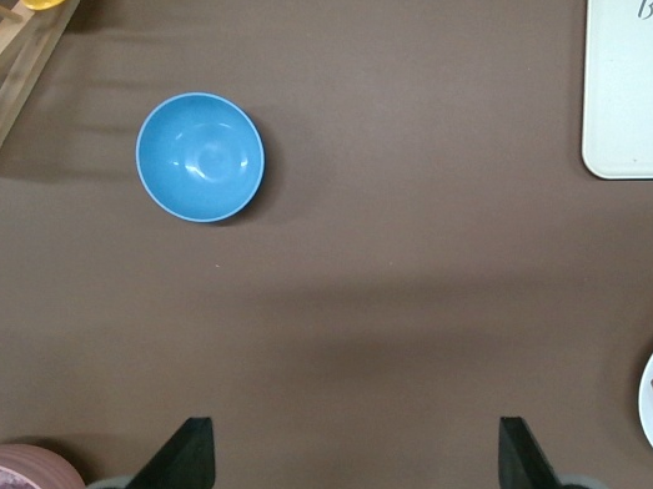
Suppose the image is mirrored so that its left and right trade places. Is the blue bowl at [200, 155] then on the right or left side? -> right
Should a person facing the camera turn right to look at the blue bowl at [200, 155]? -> yes
